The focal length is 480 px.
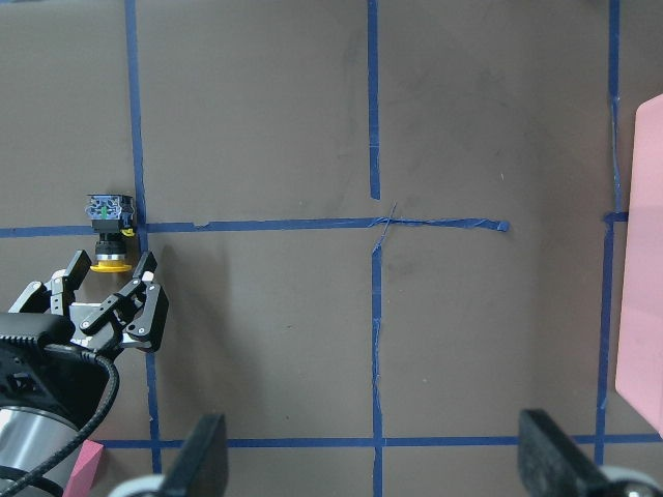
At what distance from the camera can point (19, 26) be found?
48.1 cm

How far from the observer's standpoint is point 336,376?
51.0 cm

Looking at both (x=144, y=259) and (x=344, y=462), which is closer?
(x=144, y=259)

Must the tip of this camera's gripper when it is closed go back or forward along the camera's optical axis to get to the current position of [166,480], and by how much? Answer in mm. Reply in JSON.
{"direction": "back", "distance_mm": 49}

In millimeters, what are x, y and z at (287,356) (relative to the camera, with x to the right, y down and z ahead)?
(-48, 113, 510)

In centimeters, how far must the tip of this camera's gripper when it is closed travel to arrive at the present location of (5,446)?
28.6

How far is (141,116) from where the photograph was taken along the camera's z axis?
0.487m

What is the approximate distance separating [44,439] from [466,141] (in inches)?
17.22

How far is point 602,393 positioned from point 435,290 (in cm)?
20.8

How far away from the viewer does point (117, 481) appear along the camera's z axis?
1.742ft

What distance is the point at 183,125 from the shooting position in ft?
1.597

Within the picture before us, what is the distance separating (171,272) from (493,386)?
359 mm

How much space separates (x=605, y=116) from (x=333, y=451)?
44.4 cm

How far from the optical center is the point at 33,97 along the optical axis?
0.488 metres

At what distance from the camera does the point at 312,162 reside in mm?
487

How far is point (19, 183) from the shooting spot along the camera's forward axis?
0.499m

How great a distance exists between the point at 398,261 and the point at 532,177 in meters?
0.158

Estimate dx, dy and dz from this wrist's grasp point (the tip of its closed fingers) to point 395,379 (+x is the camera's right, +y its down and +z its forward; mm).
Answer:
(54, 79, 348)

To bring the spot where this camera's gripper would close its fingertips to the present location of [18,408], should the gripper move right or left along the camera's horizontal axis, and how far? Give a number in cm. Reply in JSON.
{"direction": "left", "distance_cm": 23.4}

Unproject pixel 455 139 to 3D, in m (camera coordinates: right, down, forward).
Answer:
(0.122, -0.111, 0.480)

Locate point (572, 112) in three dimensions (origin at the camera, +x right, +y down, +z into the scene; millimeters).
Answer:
(237, -136, 474)

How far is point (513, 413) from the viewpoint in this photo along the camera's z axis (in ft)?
1.669

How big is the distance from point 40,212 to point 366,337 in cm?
36.4

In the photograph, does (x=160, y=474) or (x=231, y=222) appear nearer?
(x=231, y=222)
